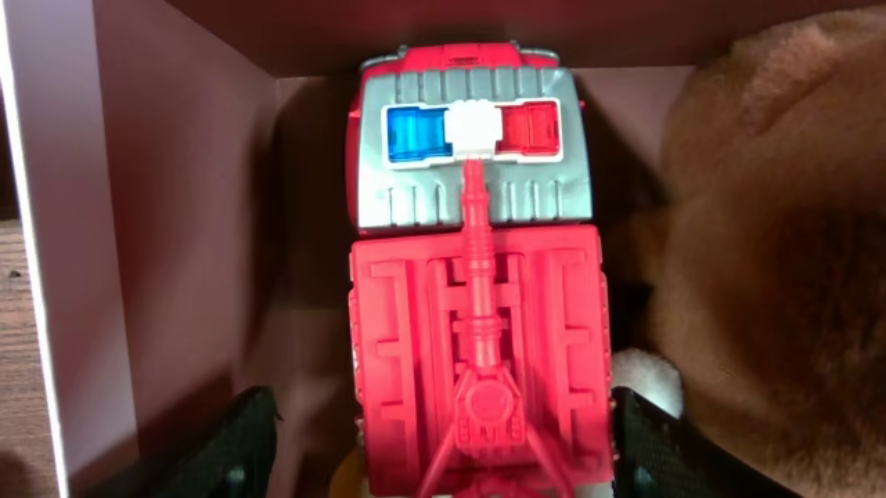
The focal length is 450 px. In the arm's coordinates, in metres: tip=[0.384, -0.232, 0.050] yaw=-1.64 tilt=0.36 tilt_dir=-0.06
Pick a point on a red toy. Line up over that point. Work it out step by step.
Red toy: pixel (481, 320)
Spot straight below the gripper: (440, 408)
Error right in the image ≈ 0.007 m
Error up in the image ≈ 0.023 m
Image right, in the arm's axes = (cos(yaw), sin(yaw)) = (cos(-1.64), sin(-1.64)) = (-0.069, -0.998)
Image up, in the arm's axes = (-sin(yaw), cos(yaw)) = (0.998, -0.069)
Move = error right × image right + error up × image up = 0.007 × (-0.069, -0.998) + 0.023 × (0.998, -0.069) = (0.022, -0.009) m
New position = tip + move = (0.384, -0.232) + (0.022, -0.009) = (0.406, -0.241) m
Length of the move = √(0.022² + (-0.009)²) = 0.024 m
Lined up to begin with (within 0.02 m)? 0.024 ≥ 0.02, so no
